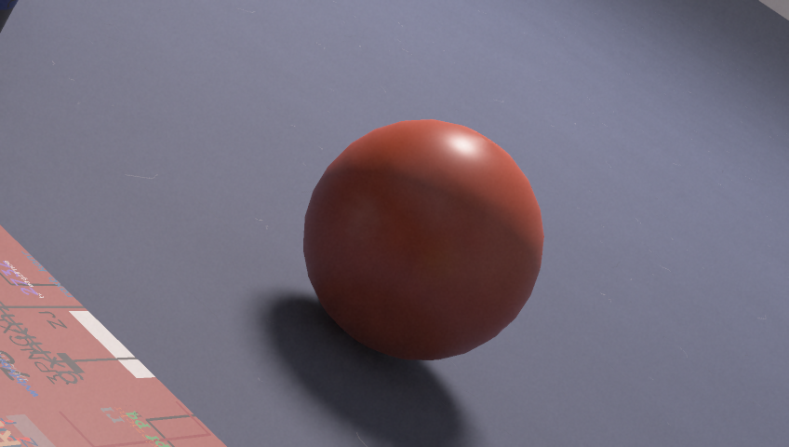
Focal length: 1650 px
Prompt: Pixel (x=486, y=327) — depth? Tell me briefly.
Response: Roughly 14.8 in from the viewpoint.

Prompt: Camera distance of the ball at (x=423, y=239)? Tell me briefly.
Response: I'd say 14.3 in.

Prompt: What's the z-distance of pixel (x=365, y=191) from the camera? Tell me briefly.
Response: Maybe 14.5 in.

